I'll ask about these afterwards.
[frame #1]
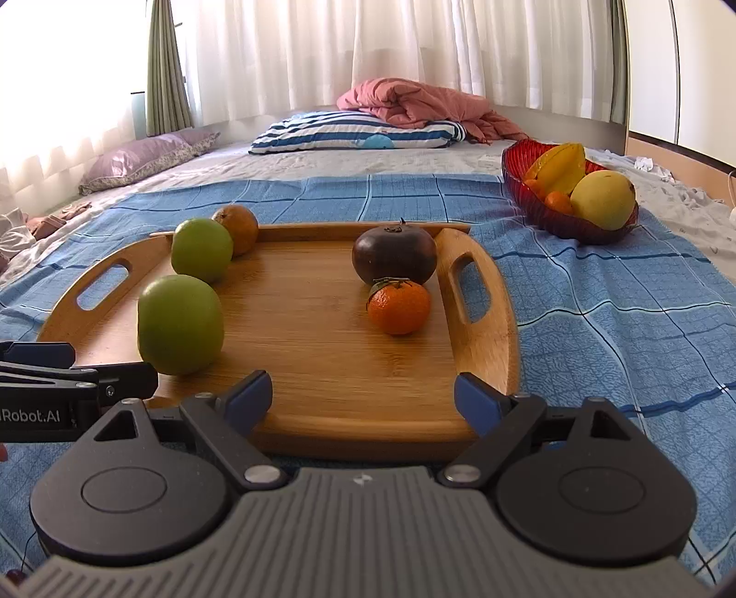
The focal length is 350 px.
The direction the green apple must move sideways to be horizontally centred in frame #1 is right.
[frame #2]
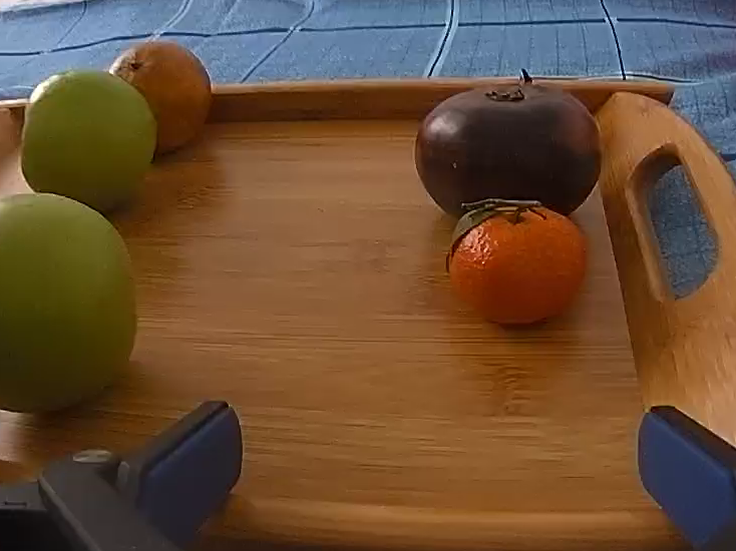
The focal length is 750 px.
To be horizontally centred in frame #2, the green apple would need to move right.
